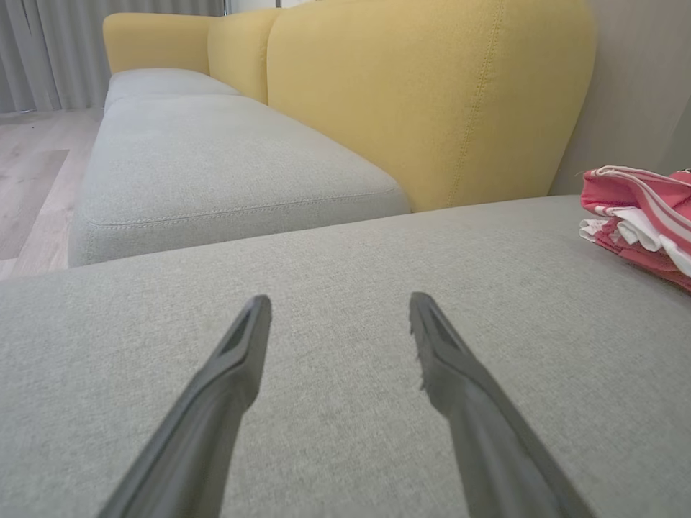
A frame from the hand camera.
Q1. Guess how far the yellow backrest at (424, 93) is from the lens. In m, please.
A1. 0.662

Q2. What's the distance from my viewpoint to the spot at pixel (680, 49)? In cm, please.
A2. 56.5

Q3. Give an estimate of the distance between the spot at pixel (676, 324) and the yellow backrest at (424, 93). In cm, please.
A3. 54.1

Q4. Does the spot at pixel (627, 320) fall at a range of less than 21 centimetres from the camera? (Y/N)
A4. N.

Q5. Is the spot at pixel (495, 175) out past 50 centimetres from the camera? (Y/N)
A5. Y.

